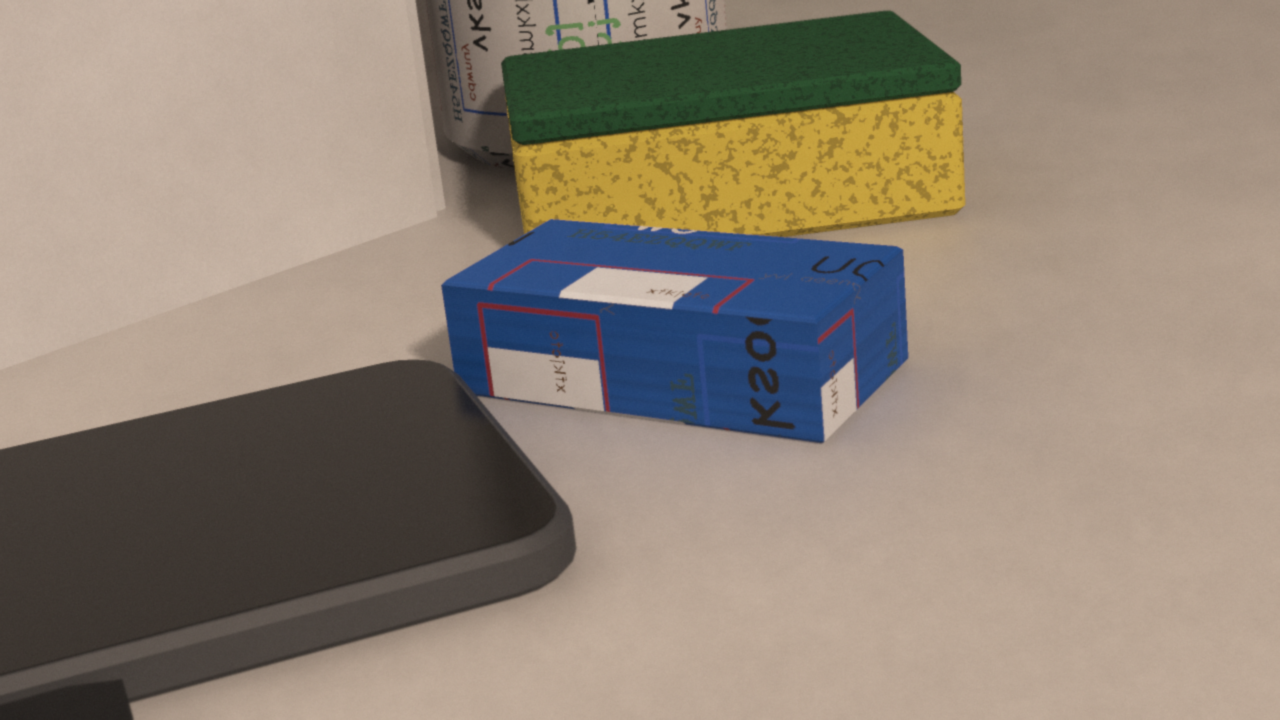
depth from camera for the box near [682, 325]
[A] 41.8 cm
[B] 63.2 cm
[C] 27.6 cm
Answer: C
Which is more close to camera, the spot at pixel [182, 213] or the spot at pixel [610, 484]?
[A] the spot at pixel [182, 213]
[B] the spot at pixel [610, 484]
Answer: B
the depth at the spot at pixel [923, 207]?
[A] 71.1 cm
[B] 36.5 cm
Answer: B
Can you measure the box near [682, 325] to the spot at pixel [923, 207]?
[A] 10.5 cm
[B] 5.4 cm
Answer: A
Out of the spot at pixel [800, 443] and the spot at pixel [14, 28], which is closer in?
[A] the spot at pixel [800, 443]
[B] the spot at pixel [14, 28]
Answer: A
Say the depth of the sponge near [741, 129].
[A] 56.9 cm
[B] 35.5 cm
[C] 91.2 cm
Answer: B
